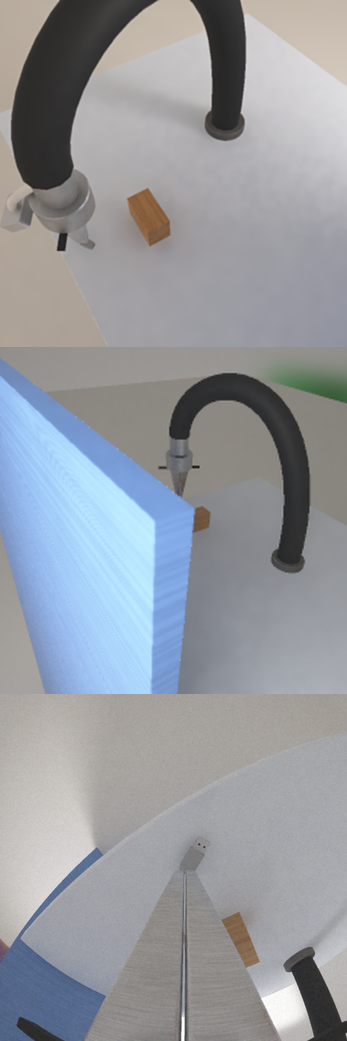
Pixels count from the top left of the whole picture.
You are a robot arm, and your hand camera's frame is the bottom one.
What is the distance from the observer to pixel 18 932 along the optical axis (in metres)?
1.502

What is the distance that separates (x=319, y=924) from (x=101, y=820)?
0.975 m

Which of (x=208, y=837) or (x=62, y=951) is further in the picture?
(x=62, y=951)

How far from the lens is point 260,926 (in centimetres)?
20.2

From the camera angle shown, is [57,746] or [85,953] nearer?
[85,953]

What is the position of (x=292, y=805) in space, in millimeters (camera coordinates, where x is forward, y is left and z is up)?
(122, -117, 63)

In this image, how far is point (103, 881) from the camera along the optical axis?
16.8 centimetres

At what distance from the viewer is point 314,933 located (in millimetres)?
230

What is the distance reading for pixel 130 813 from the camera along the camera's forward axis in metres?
0.783

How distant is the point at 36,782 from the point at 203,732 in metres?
1.022

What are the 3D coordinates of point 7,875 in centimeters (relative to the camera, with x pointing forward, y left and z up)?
(100.4, 167.1, -7.9)

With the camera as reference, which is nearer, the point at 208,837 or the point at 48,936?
the point at 208,837

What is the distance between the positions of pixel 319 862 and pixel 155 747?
2.591 ft

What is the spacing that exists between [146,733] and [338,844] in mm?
846

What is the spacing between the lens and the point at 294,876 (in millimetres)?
161

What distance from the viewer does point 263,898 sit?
0.177 meters

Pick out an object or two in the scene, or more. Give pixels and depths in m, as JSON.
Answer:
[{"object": "USB stick", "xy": [195, 854], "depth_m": 0.140}]

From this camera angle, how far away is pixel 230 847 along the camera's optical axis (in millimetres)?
147
